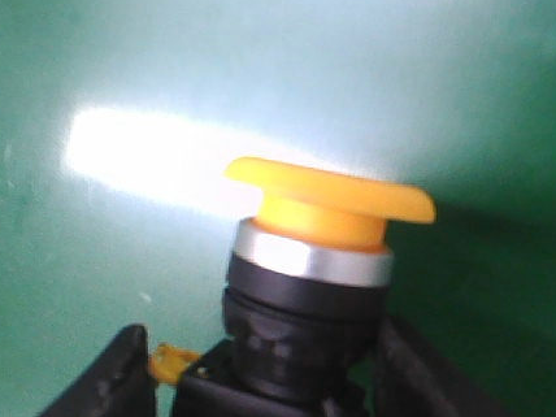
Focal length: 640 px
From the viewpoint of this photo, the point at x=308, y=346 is 99 millimeters away.
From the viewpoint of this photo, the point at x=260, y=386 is 100 millimeters away.
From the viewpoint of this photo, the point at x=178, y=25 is 167 millimeters away.
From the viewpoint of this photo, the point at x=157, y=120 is 168 millimeters away.
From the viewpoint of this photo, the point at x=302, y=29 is 161 millimeters away.
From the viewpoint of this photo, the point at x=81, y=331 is 172 millimeters away.
